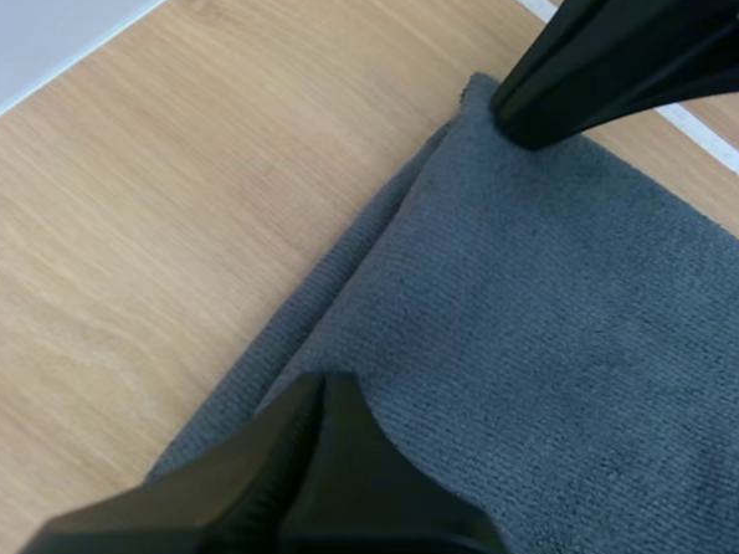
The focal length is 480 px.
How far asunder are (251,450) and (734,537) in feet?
0.505

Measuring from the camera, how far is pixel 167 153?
166 mm

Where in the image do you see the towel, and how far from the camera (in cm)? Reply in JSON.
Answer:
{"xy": [570, 349], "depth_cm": 15.8}

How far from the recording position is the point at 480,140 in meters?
0.171

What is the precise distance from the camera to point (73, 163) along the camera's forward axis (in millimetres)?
160

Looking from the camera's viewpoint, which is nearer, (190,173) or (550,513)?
(550,513)

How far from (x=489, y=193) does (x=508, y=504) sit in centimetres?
9.9

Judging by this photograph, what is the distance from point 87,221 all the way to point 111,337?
3.9 cm

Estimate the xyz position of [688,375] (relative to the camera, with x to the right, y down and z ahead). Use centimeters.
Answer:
(10.9, 3.4, 16.2)

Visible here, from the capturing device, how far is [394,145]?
0.602ft

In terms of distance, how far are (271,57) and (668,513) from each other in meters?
0.206

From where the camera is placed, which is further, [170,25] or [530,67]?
[170,25]

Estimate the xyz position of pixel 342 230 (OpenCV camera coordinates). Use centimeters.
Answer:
(-1.0, -1.7, 17.1)

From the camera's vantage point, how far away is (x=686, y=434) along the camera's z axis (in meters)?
0.155

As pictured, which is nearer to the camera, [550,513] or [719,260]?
[550,513]

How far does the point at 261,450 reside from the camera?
8.0cm

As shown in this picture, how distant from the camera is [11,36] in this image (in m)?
0.161

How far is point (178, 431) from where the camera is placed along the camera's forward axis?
0.476 ft
